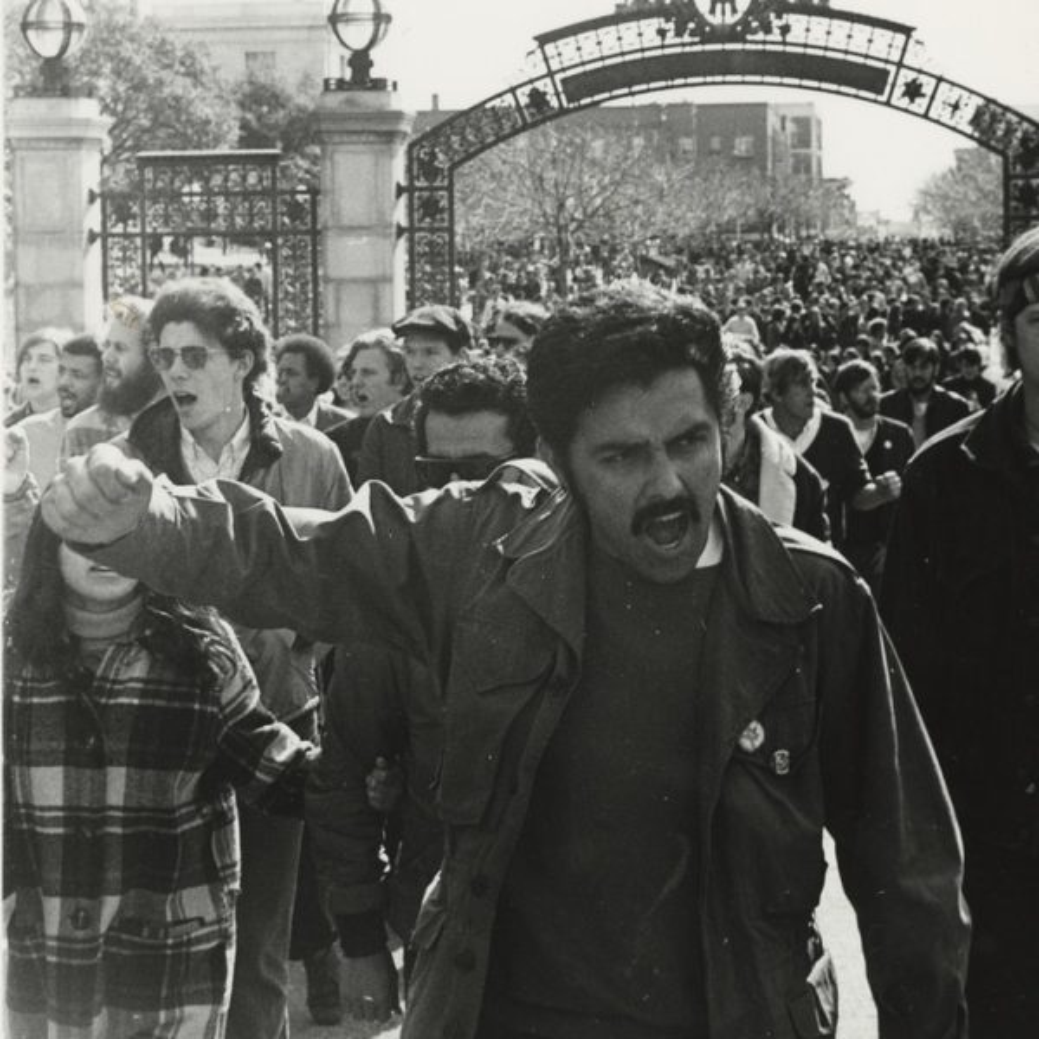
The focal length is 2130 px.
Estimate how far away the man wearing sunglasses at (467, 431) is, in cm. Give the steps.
Opposite edges: (475, 357), (475, 480)
Real size ≈ 24.9 cm
Size in pixels = 480 - 357 = 123 px
Depth = focal length · real size / size in pixels = 2130 · 24.9 / 123 = 431.2 cm
